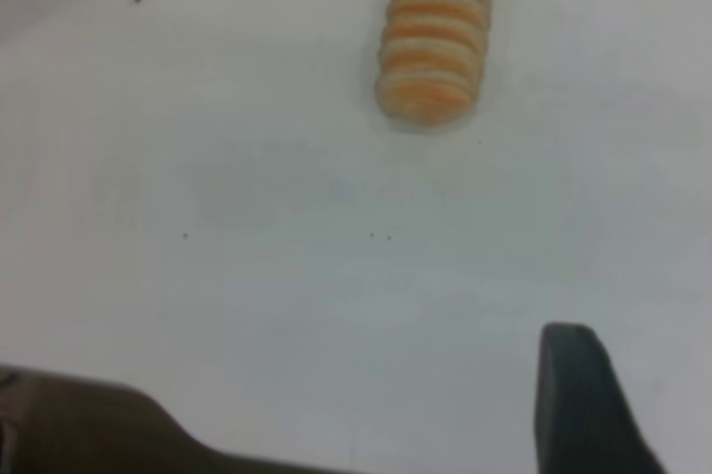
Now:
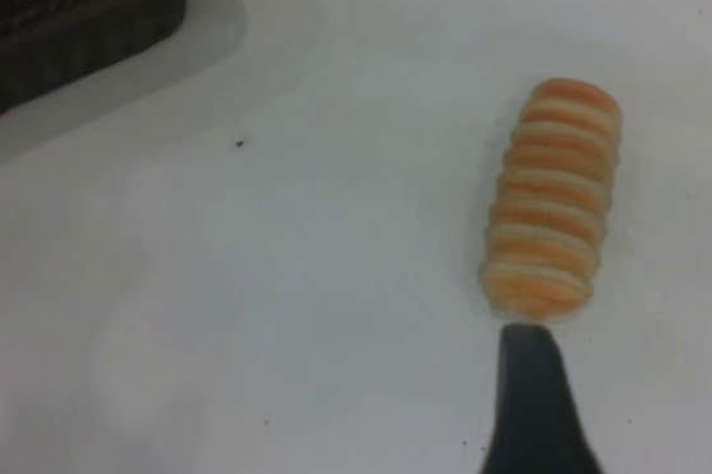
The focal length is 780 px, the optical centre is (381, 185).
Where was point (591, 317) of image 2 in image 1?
[479, 124]
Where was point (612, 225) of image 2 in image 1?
[493, 47]
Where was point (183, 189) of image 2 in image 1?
[86, 43]
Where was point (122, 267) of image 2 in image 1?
[31, 116]
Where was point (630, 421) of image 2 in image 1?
[517, 204]
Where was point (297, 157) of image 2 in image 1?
[197, 8]
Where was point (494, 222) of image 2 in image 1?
[385, 42]
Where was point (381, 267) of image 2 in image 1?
[285, 98]
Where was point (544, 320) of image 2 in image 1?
[435, 126]
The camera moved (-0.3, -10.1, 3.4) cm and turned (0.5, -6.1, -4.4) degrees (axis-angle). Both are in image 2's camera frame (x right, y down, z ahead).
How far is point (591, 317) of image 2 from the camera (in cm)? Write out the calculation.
Match in image 1: (479, 124)
Lens distortion: small
Without the rotation = (479, 124) rotated by (-0.5, 6.1, 4.4) degrees = (569, 141)
Parallax in y = 141 - 317 = -176 px
Pixels from centre = 141 - 185 = -44 px
Depth = (focal length * move down - pixels from centre * move ahead) / parallax = (780 * (-10.1) - (-44) * 3.4) / (-176) = (-7878 - (-149.6)) / (-176) = -7728.4 / (-176) = 43.9 cm
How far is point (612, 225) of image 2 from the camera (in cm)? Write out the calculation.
Match in image 1: (493, 47)
Lens distortion: small
Without the rotation = (493, 47) rotated by (-0.5, 6.1, 4.4) degrees = (589, 63)
Parallax in y = 63 - 225 = -162 px
Pixels from centre = 63 - 185 = -122 px
Depth = (focal length * move down - pixels from centre * move ahead) / parallax = (780 * (-10.1) - (-122) * 3.4) / (-162) = (-7878 - (-414.8)) / (-162) = -7463.2 / (-162) = 46.1 cm
